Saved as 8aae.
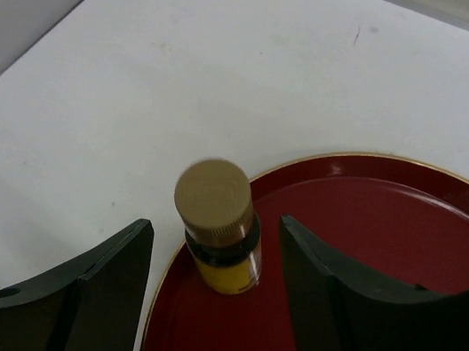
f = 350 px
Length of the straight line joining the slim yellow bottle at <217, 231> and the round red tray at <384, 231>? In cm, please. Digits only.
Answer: 19.3
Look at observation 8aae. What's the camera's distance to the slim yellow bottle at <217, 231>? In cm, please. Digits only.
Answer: 12.3
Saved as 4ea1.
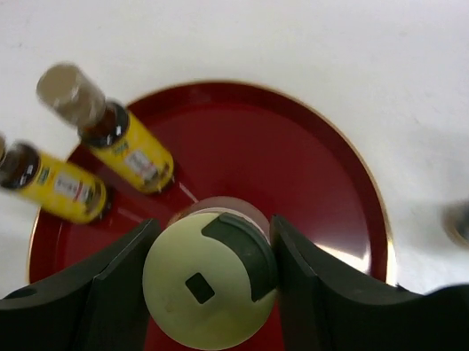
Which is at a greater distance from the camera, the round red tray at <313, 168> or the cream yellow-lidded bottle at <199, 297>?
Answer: round red tray
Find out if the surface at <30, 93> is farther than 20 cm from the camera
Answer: yes
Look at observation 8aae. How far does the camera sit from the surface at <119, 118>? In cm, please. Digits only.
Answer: 32.9
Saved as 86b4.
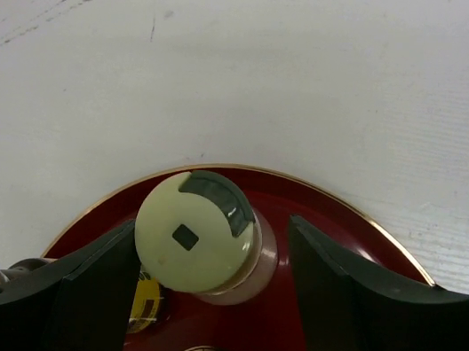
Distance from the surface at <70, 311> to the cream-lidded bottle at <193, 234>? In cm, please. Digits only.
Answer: 4.7
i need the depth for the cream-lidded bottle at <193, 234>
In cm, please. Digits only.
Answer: 11.8
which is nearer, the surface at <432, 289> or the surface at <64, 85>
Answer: surface at <432, 289>
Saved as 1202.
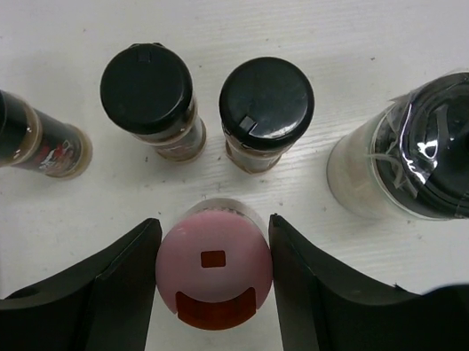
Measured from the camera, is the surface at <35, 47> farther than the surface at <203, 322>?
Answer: yes
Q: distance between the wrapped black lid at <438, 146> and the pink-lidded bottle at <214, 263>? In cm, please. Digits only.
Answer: 10.1
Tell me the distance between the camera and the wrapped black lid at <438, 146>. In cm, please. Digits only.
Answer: 14.2
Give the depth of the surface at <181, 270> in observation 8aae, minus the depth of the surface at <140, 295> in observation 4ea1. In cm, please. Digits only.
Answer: 14.1
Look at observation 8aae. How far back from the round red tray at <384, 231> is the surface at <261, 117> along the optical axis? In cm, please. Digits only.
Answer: 5.2
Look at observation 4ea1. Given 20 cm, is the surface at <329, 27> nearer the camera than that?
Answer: no
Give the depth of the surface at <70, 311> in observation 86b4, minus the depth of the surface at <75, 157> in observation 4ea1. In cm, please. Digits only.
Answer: -24.7
